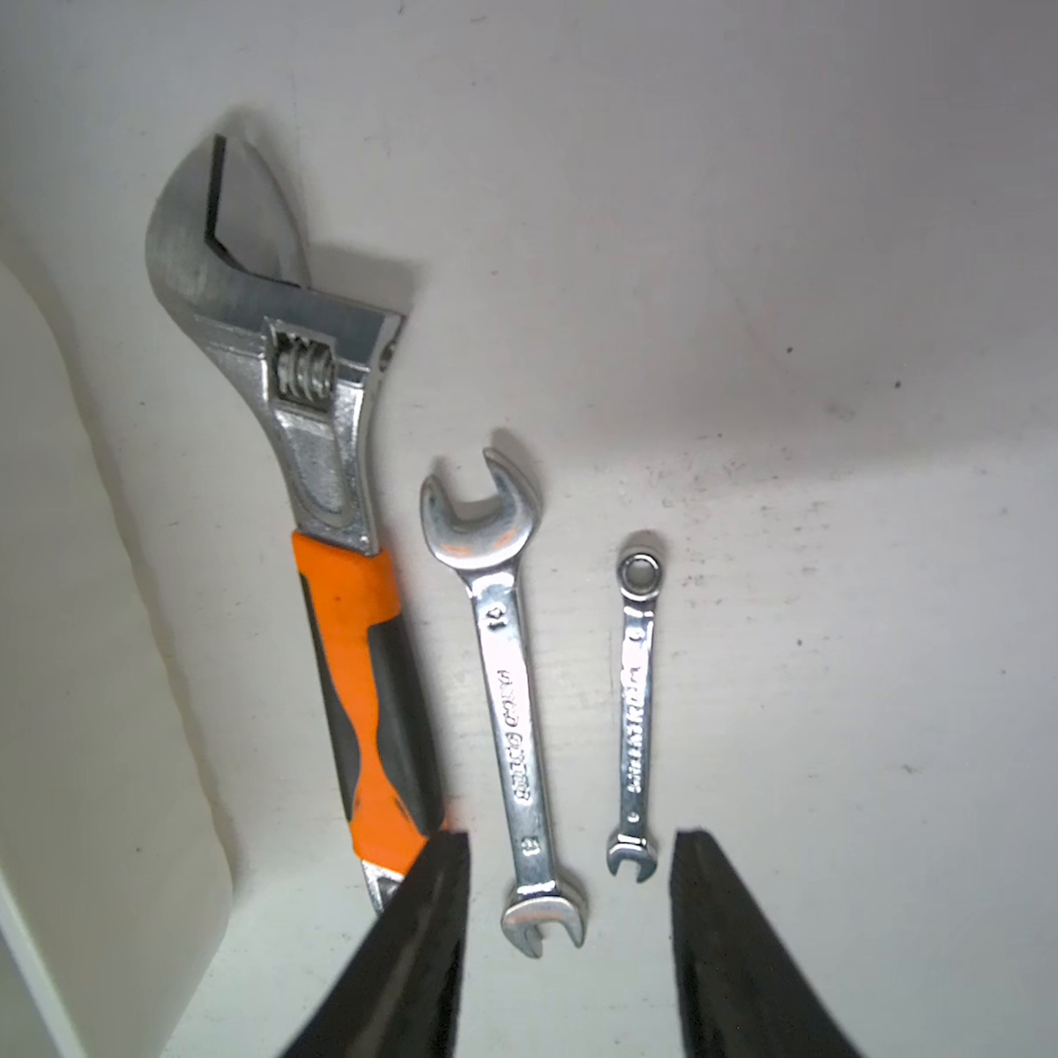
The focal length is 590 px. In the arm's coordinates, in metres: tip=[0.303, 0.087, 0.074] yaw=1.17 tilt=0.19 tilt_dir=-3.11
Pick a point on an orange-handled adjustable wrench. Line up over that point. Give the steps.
Orange-handled adjustable wrench: pixel (339, 549)
Going straight down, the gripper lands at: (579, 651)
Offset right in the picture ≈ -0.060 m
Offset up in the picture ≈ 0.029 m
Picture right, in the arm's axes = (cos(yaw), sin(yaw)) = (cos(1.17), sin(1.17)) = (0.390, 0.921)
Picture up, in the arm's axes = (-sin(yaw), cos(yaw)) = (-0.921, 0.390)
Move = offset right * picture right + offset up * picture up = -0.060 * (0.390, 0.921) + 0.029 * (-0.921, 0.390) = (-0.050, -0.044) m
Target = tip + move = (0.303, 0.087) + (-0.050, -0.044) = (0.253, 0.043) m
Length of the move = sqrt((-0.050)^2 + (-0.044)^2) = 0.067 m
Lined up before moving (within 0.02 m)? 0.067 >= 0.02, so no
